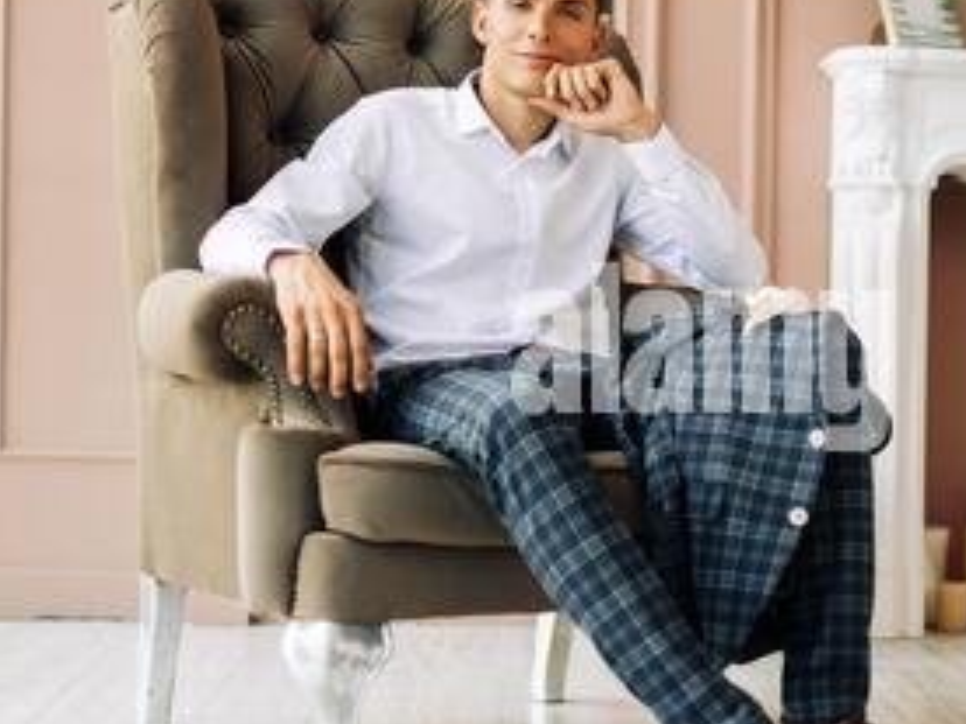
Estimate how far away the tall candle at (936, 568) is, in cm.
365.2
